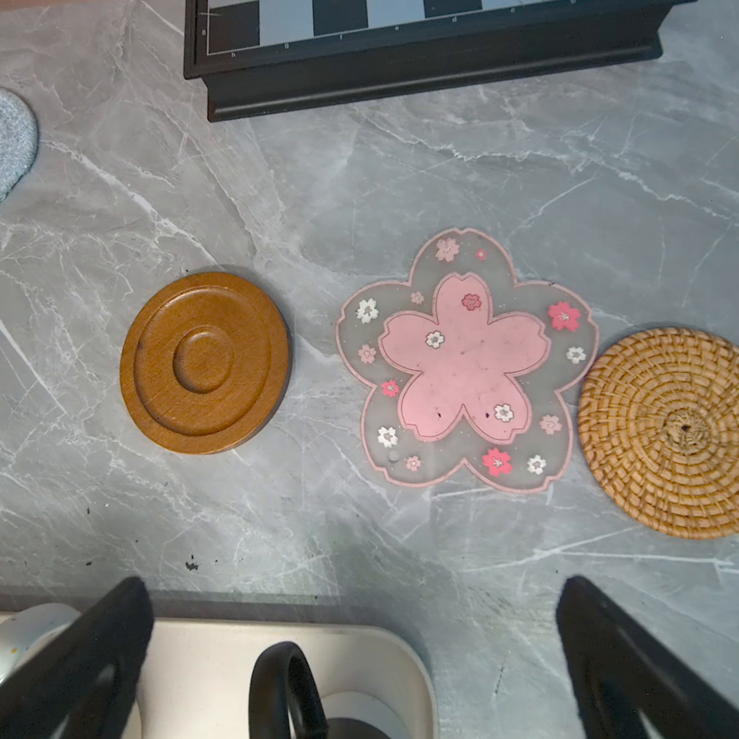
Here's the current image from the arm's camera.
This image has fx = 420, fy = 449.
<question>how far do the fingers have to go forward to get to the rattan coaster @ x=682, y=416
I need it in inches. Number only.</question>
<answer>5.1</answer>
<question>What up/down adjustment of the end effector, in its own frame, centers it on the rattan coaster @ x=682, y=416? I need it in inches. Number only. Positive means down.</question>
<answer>1.7</answer>
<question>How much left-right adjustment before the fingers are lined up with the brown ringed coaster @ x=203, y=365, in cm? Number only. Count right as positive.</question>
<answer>-9.2</answer>
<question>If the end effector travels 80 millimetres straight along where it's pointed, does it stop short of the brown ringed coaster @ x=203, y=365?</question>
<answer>yes</answer>
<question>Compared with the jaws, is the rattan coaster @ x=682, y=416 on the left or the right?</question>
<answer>right</answer>
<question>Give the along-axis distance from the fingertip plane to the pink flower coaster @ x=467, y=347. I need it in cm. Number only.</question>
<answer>16.8</answer>
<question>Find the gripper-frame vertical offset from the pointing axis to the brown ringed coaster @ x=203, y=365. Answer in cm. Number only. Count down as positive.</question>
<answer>3.5</answer>
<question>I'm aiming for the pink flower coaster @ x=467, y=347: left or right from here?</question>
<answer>right</answer>
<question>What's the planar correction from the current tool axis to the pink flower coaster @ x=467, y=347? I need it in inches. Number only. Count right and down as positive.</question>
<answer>[2.9, 0.8]</answer>
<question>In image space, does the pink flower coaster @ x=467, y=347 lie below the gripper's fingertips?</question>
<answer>no</answer>
